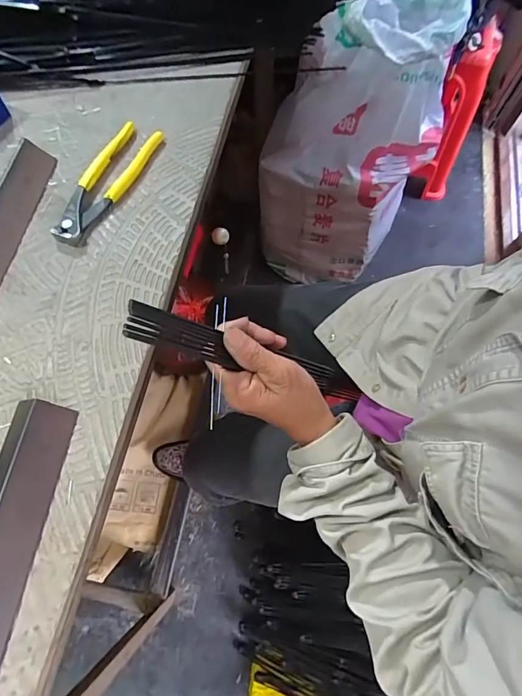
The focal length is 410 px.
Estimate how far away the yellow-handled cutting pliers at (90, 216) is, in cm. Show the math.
Edge pixels: (156, 130), (61, 242)
True size across the line of sight ~ 15.3 cm
Size in the image = sqrt((156 - 61)**2 + (242 - 130)**2) = 147 px
Depth = focal length * true size / size in the image = 410 * 15.3 / 147 = 42.7 cm
